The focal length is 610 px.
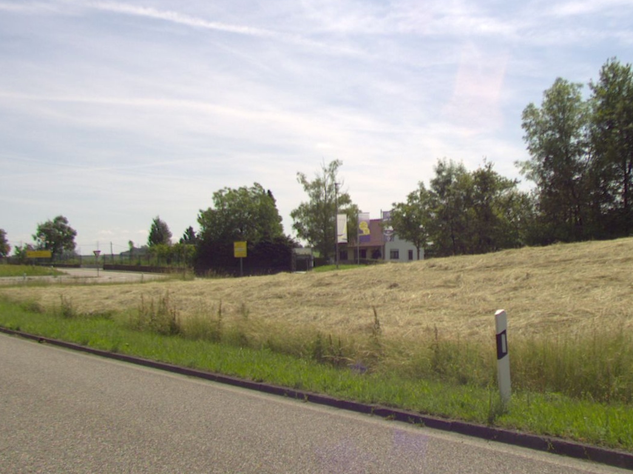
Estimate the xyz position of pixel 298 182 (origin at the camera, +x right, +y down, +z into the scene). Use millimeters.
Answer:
(-2250, -6855, 80358)

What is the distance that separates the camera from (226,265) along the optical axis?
252ft

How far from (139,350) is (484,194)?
2940 cm

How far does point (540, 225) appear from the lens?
3348 centimetres

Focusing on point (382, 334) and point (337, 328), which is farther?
point (337, 328)

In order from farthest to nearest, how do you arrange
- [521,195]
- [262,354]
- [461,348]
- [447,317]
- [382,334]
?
[521,195]
[447,317]
[382,334]
[262,354]
[461,348]

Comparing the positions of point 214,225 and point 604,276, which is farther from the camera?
point 214,225

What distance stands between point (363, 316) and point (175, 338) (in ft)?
14.4

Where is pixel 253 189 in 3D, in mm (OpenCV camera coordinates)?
(-8012, -5896, 79511)

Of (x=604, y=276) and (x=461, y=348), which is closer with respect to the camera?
(x=461, y=348)

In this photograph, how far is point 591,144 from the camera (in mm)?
31107

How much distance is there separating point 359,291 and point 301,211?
2473 inches

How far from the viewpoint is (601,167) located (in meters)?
29.2

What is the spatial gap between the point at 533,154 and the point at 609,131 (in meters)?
4.56

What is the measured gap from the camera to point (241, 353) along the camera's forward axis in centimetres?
1055

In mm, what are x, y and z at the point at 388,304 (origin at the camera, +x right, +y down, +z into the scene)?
(1769, 1597, 14569)

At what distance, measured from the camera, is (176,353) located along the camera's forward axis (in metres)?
11.1

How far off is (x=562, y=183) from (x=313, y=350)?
2515 cm

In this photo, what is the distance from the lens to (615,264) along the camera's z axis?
45.2ft

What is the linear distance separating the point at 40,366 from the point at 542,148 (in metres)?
28.0

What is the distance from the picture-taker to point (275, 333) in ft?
37.4

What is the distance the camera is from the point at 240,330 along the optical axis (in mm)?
12303

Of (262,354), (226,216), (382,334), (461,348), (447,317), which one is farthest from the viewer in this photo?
(226,216)
